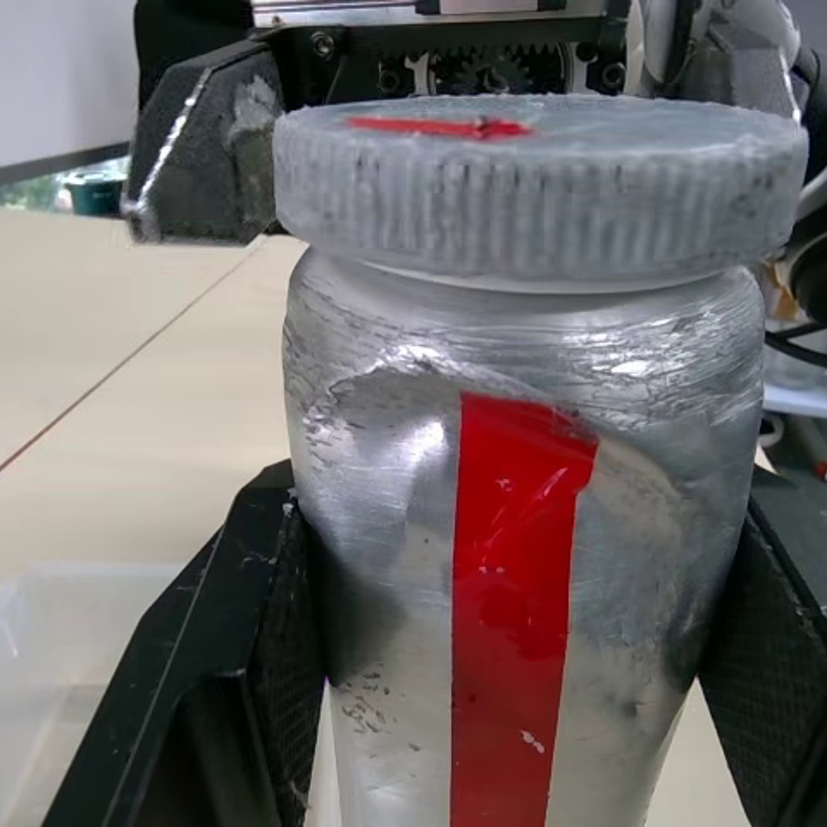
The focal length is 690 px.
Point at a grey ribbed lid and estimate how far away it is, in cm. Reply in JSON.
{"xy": [619, 193], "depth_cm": 5.2}
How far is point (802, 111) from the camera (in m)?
0.23
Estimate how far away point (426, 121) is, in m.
0.06
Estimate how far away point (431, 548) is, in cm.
6.5
